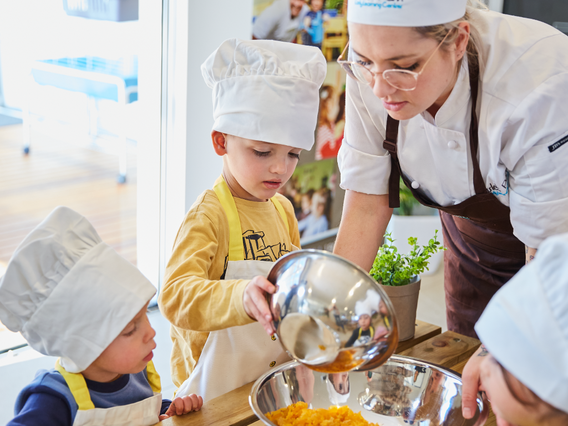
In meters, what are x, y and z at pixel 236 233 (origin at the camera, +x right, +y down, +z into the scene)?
(-0.10, 0.04, 1.26)

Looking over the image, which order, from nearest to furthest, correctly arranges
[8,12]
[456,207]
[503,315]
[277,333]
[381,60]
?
[503,315] → [277,333] → [381,60] → [456,207] → [8,12]

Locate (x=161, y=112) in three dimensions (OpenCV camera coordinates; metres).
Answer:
(-0.52, -0.43, 2.56)

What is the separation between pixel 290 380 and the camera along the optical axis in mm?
1049

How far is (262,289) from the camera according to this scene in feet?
3.03

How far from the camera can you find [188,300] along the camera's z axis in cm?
103

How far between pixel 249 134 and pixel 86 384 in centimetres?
56

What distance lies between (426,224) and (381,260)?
7.06ft

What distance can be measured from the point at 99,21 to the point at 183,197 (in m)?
0.80

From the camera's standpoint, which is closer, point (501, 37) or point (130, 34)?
point (501, 37)

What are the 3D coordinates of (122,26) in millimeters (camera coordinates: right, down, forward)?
(-681, -789, 2520)

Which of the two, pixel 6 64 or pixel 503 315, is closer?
pixel 503 315

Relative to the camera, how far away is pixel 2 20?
7.34 ft

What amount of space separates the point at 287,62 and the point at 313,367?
65 centimetres

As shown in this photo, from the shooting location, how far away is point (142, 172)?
108 inches

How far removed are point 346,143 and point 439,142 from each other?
0.23 meters

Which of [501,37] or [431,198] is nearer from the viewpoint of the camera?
[501,37]

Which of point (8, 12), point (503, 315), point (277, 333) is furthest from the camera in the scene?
point (8, 12)

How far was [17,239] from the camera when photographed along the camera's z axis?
254 cm

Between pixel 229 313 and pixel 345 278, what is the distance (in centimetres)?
25

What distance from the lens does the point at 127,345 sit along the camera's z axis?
949 millimetres

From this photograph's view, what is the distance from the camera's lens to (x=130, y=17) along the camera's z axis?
8.24 feet

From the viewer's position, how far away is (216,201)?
4.10 ft
